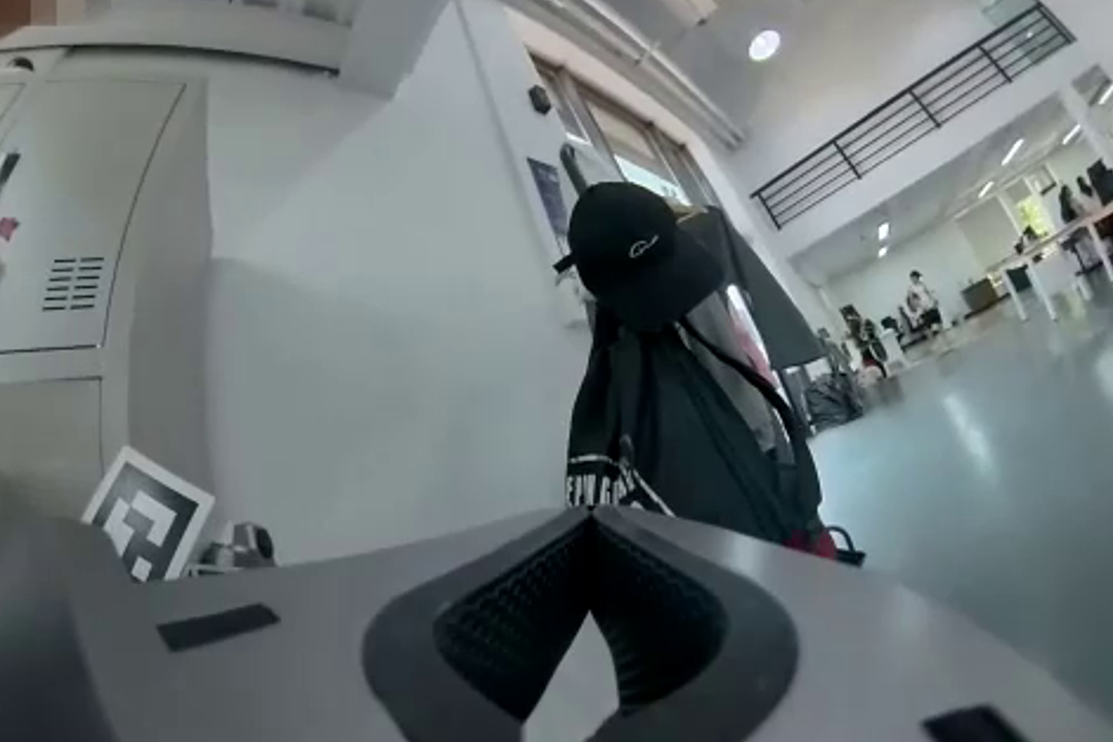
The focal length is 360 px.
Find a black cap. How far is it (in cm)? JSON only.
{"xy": [646, 272], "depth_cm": 48.6}
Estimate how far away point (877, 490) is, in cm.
180.8
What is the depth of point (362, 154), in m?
0.991
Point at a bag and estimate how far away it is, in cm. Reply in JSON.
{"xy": [658, 435], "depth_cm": 40.5}
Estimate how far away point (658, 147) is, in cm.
450.3
